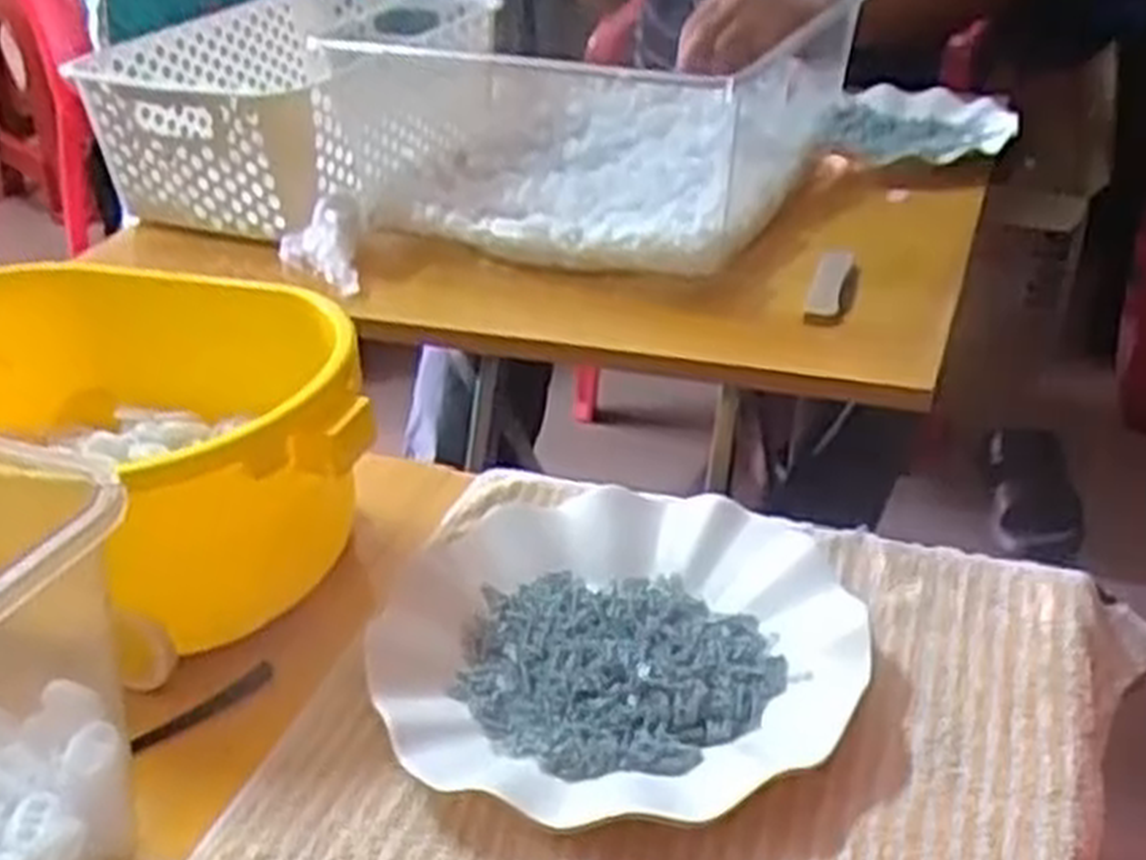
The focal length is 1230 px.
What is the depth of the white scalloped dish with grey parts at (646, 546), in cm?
47.3
